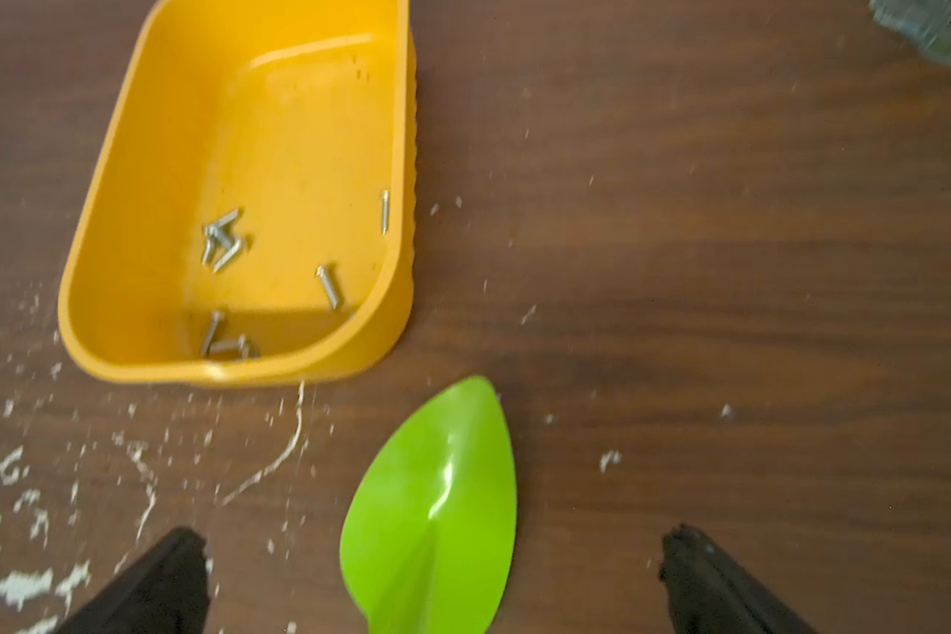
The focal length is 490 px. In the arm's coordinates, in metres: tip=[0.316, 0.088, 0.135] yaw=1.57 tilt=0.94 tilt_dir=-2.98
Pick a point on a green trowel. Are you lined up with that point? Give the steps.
Green trowel: at (437, 461)
Spot straight below the gripper: (491, 554)
Offset right in the picture ≈ -0.020 m
Offset up in the picture ≈ 0.034 m
Picture right, in the arm's axes = (cos(yaw), sin(yaw)) = (cos(1.57), sin(1.57)) = (0.001, 1.000)
Picture up, in the arm's axes = (-sin(yaw), cos(yaw)) = (-1.000, 0.001)
Move = offset right × picture right + offset up × picture up = -0.020 × (0.001, 1.000) + 0.034 × (-1.000, 0.001) = (-0.034, -0.020) m
Target = tip + move = (0.316, 0.088) + (-0.034, -0.020) = (0.282, 0.068) m
Length of the move = √((-0.034)² + (-0.020)²) = 0.039 m
Lined up (within 0.02 m)? 0.039 ≥ 0.02, so no
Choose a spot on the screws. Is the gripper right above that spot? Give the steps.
Screws: at (231, 246)
Spot straight below the gripper: (491, 554)
Offset right in the picture ≈ -0.147 m
Offset up in the picture ≈ 0.152 m
Picture right, in the arm's axes = (cos(yaw), sin(yaw)) = (cos(1.57), sin(1.57)) = (0.001, 1.000)
Picture up, in the arm's axes = (-sin(yaw), cos(yaw)) = (-1.000, 0.001)
Move = offset right × picture right + offset up × picture up = -0.147 × (0.001, 1.000) + 0.152 × (-1.000, 0.001) = (-0.152, -0.147) m
Target = tip + move = (0.316, 0.088) + (-0.152, -0.147) = (0.164, -0.059) m
Length of the move = √((-0.152)² + (-0.147)²) = 0.211 m
Lined up (within 0.02 m)? 0.211 ≥ 0.02, so no
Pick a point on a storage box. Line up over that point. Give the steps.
Storage box: at (148, 171)
Spot straight below the gripper: (491, 554)
Offset right in the picture ≈ -0.181 m
Offset up in the picture ≈ 0.180 m
Picture right, in the arm's axes = (cos(yaw), sin(yaw)) = (cos(1.57), sin(1.57)) = (0.001, 1.000)
Picture up, in the arm's axes = (-sin(yaw), cos(yaw)) = (-1.000, 0.001)
Move = offset right × picture right + offset up × picture up = -0.181 × (0.001, 1.000) + 0.180 × (-1.000, 0.001) = (-0.180, -0.181) m
Target = tip + move = (0.316, 0.088) + (-0.180, -0.181) = (0.136, -0.093) m
Length of the move = √((-0.180)² + (-0.181)²) = 0.255 m
Lined up before the move (within 0.02 m)? 0.255 ≥ 0.02, so no
